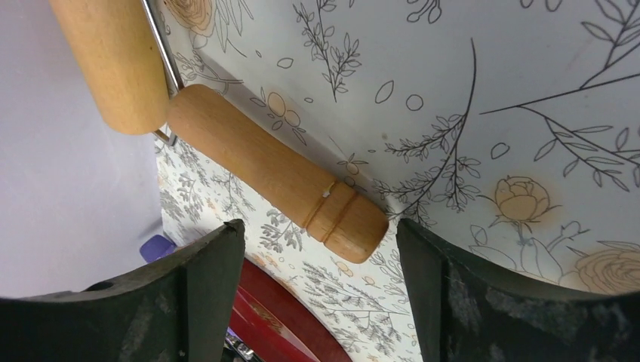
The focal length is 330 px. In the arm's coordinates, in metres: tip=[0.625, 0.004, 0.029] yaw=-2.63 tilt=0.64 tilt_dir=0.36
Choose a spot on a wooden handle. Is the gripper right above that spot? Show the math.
Wooden handle: at (323, 205)
Where the gripper would land: (321, 224)
Error right in the image ~ 0.000 m
Error up in the image ~ 0.013 m
Image right, in the arm's axes = (cos(yaw), sin(yaw)) = (cos(-2.63), sin(-2.63)) = (-0.872, -0.490)
Image up, in the arm's axes = (-sin(yaw), cos(yaw)) = (0.490, -0.872)
Move = error right * image right + error up * image up = 0.000 * (-0.872, -0.490) + 0.013 * (0.490, -0.872) = (0.006, -0.011) m
Goal = tip + move = (0.625, 0.004) + (0.006, -0.011) = (0.631, -0.007) m
Distance to move = sqrt(0.006**2 + (-0.011)**2) = 0.013 m
Lined up (within 0.02 m)? 0.013 < 0.02, so yes
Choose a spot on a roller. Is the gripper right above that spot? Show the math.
Roller: at (105, 26)
Where the gripper would land: (321, 224)
Error right in the image ~ -0.107 m
Error up in the image ~ 0.068 m
Image right, in the arm's axes = (cos(yaw), sin(yaw)) = (cos(-2.63), sin(-2.63)) = (-0.872, -0.490)
Image up, in the arm's axes = (-sin(yaw), cos(yaw)) = (0.490, -0.872)
Move = error right * image right + error up * image up = -0.107 * (-0.872, -0.490) + 0.068 * (0.490, -0.872) = (0.127, -0.007) m
Goal = tip + move = (0.625, 0.004) + (0.127, -0.007) = (0.752, -0.003) m
Distance to move = sqrt(0.127**2 + (-0.007)**2) = 0.127 m
Lined up (within 0.02 m)? 0.127 >= 0.02, so no
